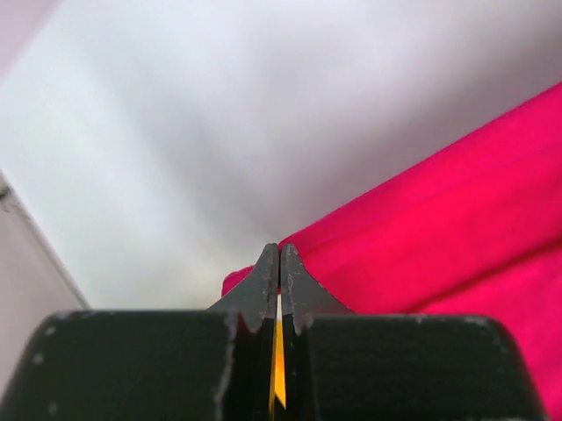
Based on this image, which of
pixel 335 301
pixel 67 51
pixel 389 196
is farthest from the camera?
pixel 67 51

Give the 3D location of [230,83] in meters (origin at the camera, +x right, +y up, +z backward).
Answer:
(-0.034, 0.087, -0.233)

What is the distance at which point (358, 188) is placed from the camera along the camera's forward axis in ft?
0.73

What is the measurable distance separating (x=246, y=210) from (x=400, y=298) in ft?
0.39

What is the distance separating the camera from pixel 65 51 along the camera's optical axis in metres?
0.27

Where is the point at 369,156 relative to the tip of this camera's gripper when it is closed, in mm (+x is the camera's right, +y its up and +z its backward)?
(59, 52, -66)

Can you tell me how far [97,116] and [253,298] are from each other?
249mm

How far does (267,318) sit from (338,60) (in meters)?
0.18

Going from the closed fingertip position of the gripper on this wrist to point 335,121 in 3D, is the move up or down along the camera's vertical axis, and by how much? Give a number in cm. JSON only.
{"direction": "up", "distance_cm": 7.5}

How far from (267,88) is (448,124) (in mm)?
115

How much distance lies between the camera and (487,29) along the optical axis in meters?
0.18

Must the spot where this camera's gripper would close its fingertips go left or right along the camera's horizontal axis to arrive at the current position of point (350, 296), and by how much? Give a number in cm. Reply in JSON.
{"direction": "right", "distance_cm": 4.7}

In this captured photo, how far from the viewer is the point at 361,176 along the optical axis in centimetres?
22.0

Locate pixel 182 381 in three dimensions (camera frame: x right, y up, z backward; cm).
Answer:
(-0.9, -1.5, -3.0)

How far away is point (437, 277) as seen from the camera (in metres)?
0.20

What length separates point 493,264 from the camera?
194 millimetres

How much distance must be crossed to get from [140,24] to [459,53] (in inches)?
8.41

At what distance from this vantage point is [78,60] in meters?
0.27

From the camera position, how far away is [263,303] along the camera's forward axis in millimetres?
82

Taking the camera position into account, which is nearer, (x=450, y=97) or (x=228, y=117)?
(x=450, y=97)

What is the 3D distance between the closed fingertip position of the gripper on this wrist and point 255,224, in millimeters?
100

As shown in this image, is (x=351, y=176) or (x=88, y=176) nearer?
(x=351, y=176)

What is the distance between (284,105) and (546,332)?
21.1 cm

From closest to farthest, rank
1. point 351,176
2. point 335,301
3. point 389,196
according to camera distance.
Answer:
point 335,301
point 389,196
point 351,176

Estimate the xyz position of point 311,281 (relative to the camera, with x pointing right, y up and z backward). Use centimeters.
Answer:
(0.9, -2.1, -9.9)

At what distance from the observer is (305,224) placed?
237mm

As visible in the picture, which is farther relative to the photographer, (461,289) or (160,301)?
(160,301)
